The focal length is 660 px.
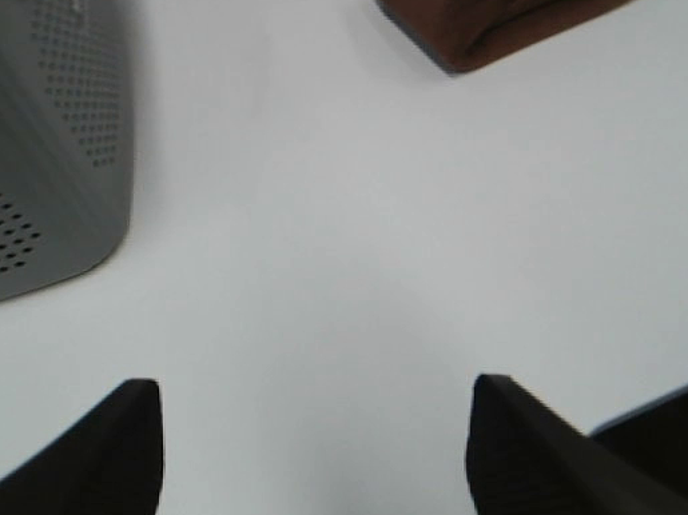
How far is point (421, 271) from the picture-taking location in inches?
15.96

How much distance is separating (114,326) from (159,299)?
32 mm

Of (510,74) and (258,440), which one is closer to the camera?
(258,440)

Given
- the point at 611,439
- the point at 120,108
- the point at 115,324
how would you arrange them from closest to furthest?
the point at 611,439, the point at 115,324, the point at 120,108

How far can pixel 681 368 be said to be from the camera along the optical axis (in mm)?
359

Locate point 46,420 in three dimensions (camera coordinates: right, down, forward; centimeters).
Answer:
(-17.4, 9.5, 38.0)

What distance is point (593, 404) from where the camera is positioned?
0.353 meters

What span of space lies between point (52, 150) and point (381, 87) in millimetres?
243

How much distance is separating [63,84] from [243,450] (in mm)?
230

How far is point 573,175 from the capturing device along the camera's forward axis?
43.1 cm

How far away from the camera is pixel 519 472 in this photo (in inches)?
3.90

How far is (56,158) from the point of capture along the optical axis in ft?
1.170

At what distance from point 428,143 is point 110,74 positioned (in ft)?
0.758

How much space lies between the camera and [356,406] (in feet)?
1.197

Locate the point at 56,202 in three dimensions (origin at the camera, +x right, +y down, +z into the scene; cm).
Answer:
(-16.4, -3.2, 37.1)

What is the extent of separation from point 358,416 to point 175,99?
29.6 cm

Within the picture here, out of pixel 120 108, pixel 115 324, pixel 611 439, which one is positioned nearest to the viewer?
pixel 611 439

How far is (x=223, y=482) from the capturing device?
35.1 cm

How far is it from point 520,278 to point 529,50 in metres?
0.195

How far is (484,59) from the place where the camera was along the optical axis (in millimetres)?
491

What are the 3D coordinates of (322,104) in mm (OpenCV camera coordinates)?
(-16, -114, 491)

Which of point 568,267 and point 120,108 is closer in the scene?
point 568,267

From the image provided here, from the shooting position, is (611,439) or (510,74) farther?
(510,74)
